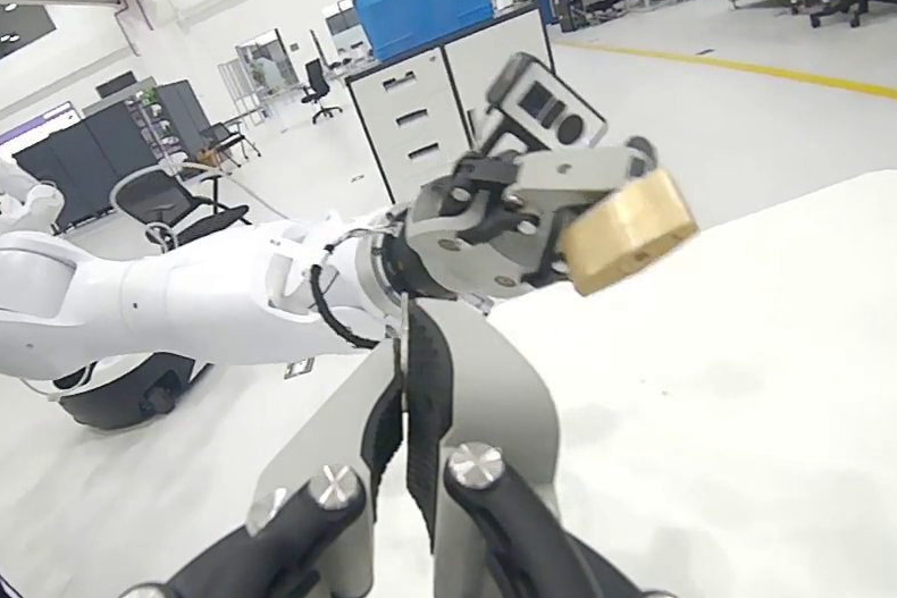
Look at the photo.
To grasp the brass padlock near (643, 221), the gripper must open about 2.8 centimetres.
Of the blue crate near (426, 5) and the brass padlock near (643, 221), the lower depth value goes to the brass padlock.
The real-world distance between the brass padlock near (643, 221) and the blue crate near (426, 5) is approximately 205.7 centimetres.
